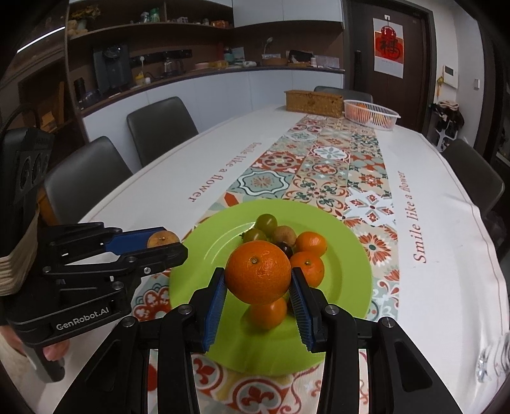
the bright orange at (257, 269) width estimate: 37 millimetres
